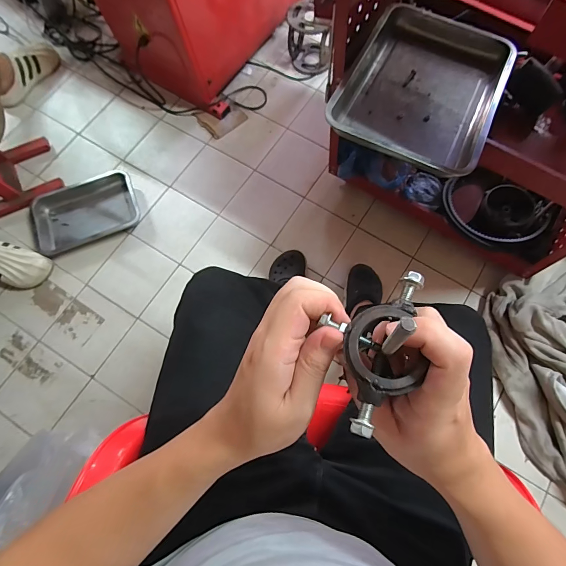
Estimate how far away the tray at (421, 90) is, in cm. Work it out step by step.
Opposite edges: (337, 86), (484, 145)
True span: about 31.5 cm
Apparent span = sqrt((484 - 337)^2 + (145 - 86)^2) = 158 px
Focal length: about 340 px
Distance from the camera = focal length * true span / apparent span = 340 * 31.5 / 158 = 67.8 cm
